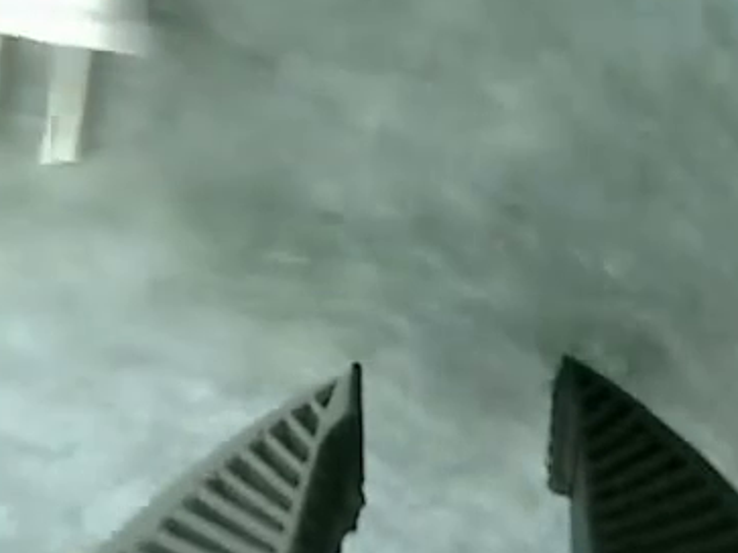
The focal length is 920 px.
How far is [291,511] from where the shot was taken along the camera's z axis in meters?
0.097

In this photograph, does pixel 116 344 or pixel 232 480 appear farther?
pixel 116 344

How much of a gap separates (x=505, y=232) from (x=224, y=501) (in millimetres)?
51

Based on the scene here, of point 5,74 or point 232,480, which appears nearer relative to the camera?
point 232,480

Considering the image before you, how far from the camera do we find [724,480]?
0.312ft

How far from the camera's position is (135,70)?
0.129 metres

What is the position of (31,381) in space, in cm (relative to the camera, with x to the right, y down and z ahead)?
(-5.0, 1.6, 14.5)

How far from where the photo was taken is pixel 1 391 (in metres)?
0.147

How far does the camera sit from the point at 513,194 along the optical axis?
0.122 m

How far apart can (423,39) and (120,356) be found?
0.065m

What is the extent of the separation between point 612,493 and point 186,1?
0.084 metres

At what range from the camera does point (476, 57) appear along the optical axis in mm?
119

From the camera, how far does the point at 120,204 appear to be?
135 mm

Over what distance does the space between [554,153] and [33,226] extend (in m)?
0.075

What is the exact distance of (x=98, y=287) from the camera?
13.9 cm

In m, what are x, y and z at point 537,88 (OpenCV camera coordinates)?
(0.022, -0.025, 0.118)

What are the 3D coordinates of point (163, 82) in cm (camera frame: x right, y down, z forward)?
(-2.8, -2.7, 12.9)

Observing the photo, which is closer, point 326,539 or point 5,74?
point 326,539

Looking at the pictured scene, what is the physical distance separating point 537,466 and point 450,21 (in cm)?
6.4

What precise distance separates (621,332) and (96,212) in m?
0.076

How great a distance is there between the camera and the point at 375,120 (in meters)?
0.124
